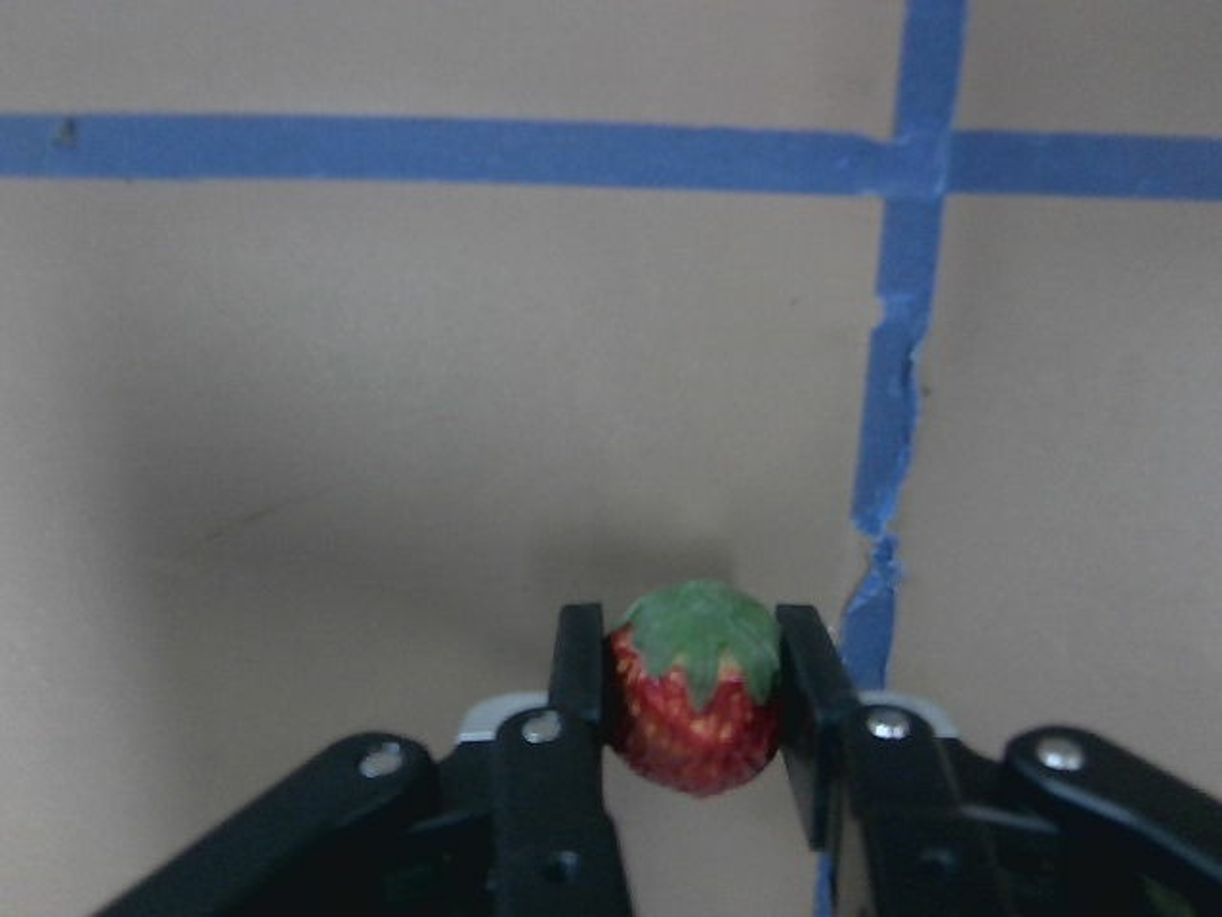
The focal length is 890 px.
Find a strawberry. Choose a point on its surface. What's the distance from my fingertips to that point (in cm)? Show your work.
Where the fingertips would meet: pixel (690, 671), depth ≈ 15.9 cm
Strawberry: pixel (694, 650), depth ≈ 13.5 cm
Forward = object depth − fingertip depth = 13.5 − 15.9 = -2.4 cm
Right of the fingertips ≈ -0.1 cm
Down from the fingertips ≈ -0.9 cm
Straight-line distance = √(forward² + right² + down²) = √((-2.4)² + (-0.1)² + (-0.9)²) = 2.6 cm
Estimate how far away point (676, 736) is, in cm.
13.2
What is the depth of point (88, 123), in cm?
14.3
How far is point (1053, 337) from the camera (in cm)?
15.0
